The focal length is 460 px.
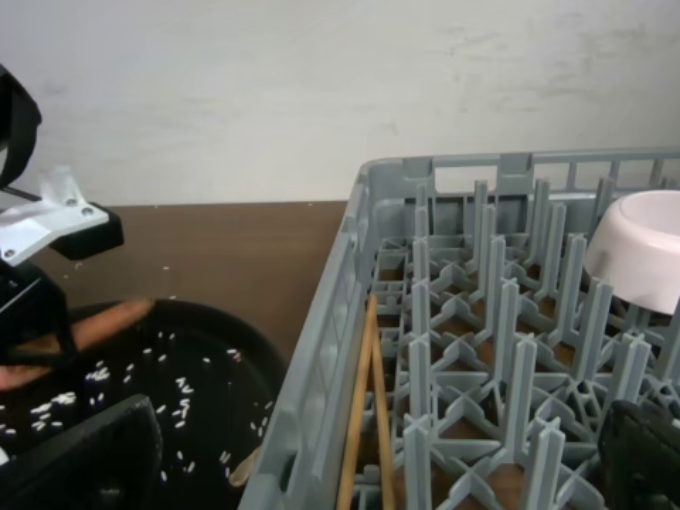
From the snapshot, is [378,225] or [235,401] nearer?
[235,401]

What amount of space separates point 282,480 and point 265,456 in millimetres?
13

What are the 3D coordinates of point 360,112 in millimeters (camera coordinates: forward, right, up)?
(584, 27, 181)

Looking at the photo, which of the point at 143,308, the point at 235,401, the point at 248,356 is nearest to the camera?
the point at 235,401

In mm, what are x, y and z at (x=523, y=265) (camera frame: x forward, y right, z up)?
(426, 175, -10)

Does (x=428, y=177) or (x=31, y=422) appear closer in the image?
(x=31, y=422)

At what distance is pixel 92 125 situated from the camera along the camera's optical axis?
26.07 inches

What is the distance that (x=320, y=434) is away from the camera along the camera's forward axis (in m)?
0.23

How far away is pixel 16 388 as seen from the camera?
37.7cm

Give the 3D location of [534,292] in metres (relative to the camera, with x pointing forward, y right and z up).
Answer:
(0.389, 0.170, -0.033)

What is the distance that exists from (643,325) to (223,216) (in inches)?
20.18

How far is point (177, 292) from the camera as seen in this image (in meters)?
0.49

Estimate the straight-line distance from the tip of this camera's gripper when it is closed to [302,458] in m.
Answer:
0.12

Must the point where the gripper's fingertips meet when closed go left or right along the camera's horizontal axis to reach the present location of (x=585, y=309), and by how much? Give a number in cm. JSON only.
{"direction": "right", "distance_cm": 14.4}

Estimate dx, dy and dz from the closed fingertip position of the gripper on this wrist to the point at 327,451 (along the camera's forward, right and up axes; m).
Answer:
(0.134, -0.012, -0.063)

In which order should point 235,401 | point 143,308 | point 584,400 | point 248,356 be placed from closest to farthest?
point 584,400 < point 235,401 < point 248,356 < point 143,308

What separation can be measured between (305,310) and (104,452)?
353 millimetres

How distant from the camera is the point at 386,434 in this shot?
0.898 ft

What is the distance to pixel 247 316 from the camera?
43.4 cm

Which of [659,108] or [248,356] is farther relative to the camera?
[659,108]

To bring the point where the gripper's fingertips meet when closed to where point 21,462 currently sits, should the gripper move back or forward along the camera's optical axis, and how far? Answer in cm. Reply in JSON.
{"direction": "back", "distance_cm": 2.6}

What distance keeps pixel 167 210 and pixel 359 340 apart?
1.511ft

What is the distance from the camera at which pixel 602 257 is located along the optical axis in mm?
324

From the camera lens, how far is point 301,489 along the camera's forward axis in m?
0.20

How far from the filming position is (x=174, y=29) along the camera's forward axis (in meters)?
0.58

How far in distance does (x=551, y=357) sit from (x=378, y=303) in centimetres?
14.8

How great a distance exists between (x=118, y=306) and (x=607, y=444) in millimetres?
409
